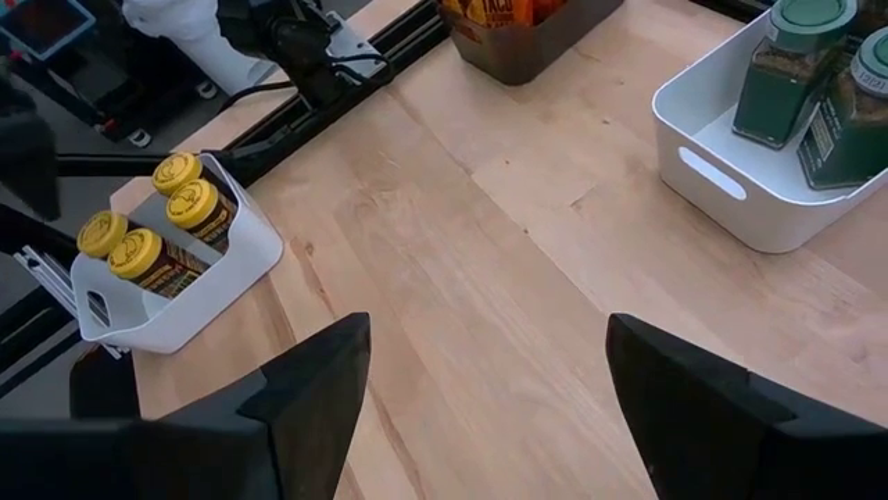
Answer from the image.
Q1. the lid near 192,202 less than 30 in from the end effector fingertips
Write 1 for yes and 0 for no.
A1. 1

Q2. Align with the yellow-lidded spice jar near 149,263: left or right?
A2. left

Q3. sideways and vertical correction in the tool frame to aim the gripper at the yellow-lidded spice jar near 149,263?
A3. left by 11.1 in; down by 3.8 in

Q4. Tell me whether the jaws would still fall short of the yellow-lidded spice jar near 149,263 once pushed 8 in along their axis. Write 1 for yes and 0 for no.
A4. 1

